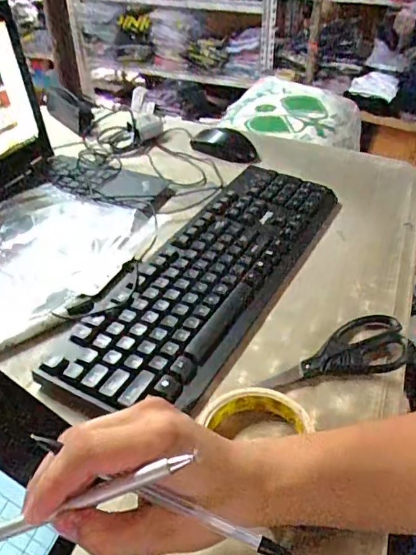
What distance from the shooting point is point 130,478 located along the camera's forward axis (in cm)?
23.1

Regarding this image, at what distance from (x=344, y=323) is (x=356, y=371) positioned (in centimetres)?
6.4

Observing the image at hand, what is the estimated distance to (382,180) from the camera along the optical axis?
80.2cm

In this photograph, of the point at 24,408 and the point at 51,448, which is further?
the point at 24,408

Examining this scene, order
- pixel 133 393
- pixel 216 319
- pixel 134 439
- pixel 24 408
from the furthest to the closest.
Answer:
pixel 216 319, pixel 133 393, pixel 24 408, pixel 134 439

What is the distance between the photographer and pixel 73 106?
2.975 feet

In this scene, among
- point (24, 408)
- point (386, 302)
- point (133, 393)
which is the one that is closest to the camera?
point (24, 408)

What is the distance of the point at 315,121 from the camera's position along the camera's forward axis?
1.129m

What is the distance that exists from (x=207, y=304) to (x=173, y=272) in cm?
6.3

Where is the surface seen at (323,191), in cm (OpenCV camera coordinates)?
(15.8, -11.8, 65.4)

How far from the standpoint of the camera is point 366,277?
544 mm

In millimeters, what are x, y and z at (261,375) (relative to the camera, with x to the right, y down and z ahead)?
(49, 90, 436)

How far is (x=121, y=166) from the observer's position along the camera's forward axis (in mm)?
750

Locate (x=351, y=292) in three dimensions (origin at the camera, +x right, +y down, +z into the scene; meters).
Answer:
(0.160, 0.016, 0.526)

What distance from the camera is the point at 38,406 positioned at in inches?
12.17

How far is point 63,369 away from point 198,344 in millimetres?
120

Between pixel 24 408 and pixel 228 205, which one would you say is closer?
pixel 24 408

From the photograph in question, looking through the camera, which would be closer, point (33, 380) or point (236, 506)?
point (236, 506)

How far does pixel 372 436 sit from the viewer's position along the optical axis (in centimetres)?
31.1

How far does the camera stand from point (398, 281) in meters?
0.540

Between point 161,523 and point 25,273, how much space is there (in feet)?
1.164

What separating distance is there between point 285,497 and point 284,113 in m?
1.040

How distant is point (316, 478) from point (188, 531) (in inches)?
3.36
